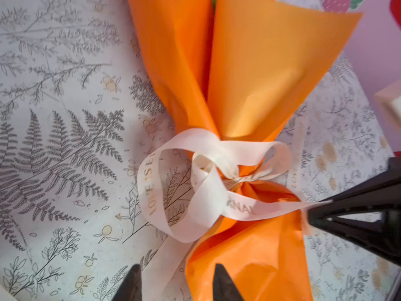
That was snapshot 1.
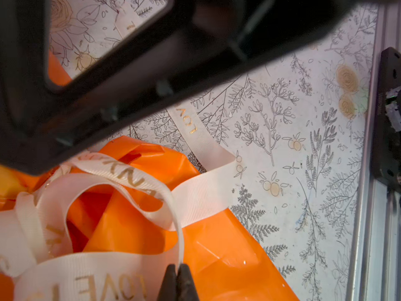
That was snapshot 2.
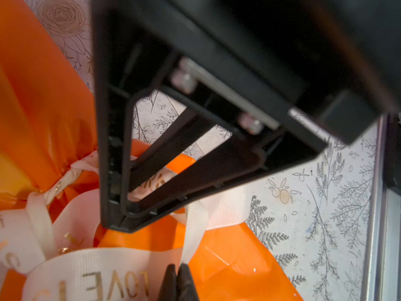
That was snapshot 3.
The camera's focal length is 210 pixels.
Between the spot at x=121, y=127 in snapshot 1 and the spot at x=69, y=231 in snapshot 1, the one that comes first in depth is the spot at x=69, y=231 in snapshot 1.
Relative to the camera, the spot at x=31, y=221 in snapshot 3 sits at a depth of 8 cm.
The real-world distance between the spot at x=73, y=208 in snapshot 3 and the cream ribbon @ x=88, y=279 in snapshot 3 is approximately 4 cm.
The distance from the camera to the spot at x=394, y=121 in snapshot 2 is 30 cm.
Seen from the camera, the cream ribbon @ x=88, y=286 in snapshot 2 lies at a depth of 7 cm.
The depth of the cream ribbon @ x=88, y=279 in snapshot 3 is 7 cm.
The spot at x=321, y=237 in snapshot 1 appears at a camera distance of 34 cm.
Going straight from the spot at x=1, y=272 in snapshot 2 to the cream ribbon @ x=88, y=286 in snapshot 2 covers 3 cm.
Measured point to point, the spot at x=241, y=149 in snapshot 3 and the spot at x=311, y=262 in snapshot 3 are 20 cm apart.
